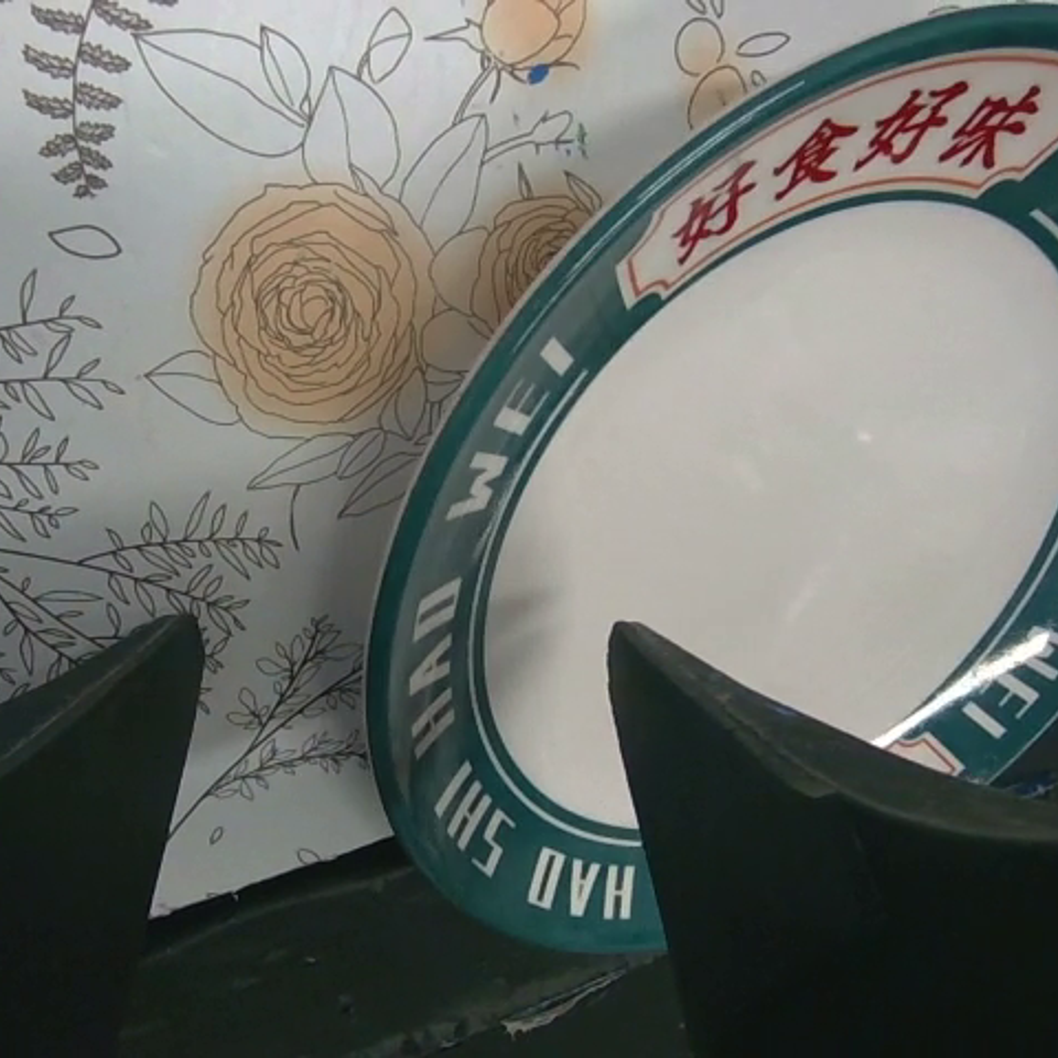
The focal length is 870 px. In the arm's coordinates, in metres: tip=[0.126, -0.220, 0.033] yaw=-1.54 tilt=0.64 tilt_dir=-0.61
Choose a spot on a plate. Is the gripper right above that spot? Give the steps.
Plate: at (794, 424)
Spot straight below the gripper: (400, 641)
Error right in the image ≈ 0.087 m
Error up in the image ≈ 0.029 m
Image right, in the arm's axes = (cos(yaw), sin(yaw)) = (cos(-1.54), sin(-1.54)) = (0.031, -1.000)
Image up, in the arm's axes = (-sin(yaw), cos(yaw)) = (1.000, 0.031)
Move = error right × image right + error up × image up = 0.087 × (0.031, -1.000) + 0.029 × (1.000, 0.031) = (0.032, -0.086) m
Goal = tip + move = (0.126, -0.220) + (0.032, -0.086) = (0.158, -0.306) m
Length of the move = √(0.032² + (-0.086)²) = 0.092 m
Lined up (within 0.02 m)? 0.092 ≥ 0.02, so no
